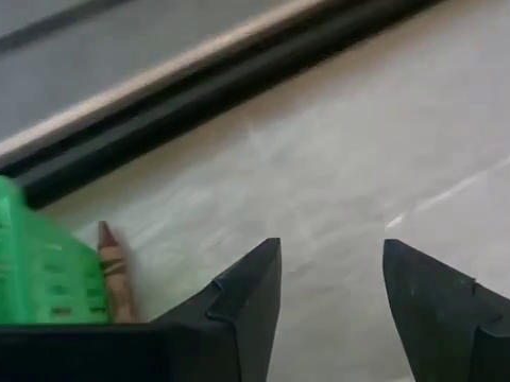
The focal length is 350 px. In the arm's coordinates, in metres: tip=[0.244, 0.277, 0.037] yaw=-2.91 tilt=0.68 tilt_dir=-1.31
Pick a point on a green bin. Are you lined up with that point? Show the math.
Green bin: pixel (31, 277)
Spot straight below the gripper: (329, 269)
Gap right in the picture ~ -0.089 m
Gap up in the picture ~ -0.008 m
Picture right, in the arm's axes = (cos(yaw), sin(yaw)) = (cos(-2.91), sin(-2.91)) = (-0.973, -0.230)
Picture up, in the arm's axes = (-sin(yaw), cos(yaw)) = (0.230, -0.973)
Move = gap right * picture right + gap up * picture up = -0.089 * (-0.973, -0.230) + (-0.008) * (0.230, -0.973) = (0.085, 0.028) m
Target = tip + move = (0.244, 0.277) + (0.085, 0.028) = (0.329, 0.305) m
Distance to move = sqrt(0.085**2 + 0.028**2) = 0.089 m
Lined up (within 0.02 m)? 0.089 >= 0.02, so no
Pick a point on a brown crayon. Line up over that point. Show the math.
Brown crayon: pixel (112, 256)
Spot straight below the gripper: (329, 269)
Gap right in the picture ~ -0.095 m
Gap up in the picture ~ 0.006 m
Picture right, in the arm's axes = (cos(yaw), sin(yaw)) = (cos(-2.91), sin(-2.91)) = (-0.973, -0.230)
Picture up, in the arm's axes = (-sin(yaw), cos(yaw)) = (0.230, -0.973)
Move = gap right * picture right + gap up * picture up = -0.095 * (-0.973, -0.230) + 0.006 * (0.230, -0.973) = (0.094, 0.016) m
Target = tip + move = (0.244, 0.277) + (0.094, 0.016) = (0.338, 0.293) m
Distance to move = sqrt(0.094**2 + 0.016**2) = 0.095 m
Lined up before moving (within 0.02 m)? 0.095 >= 0.02, so no
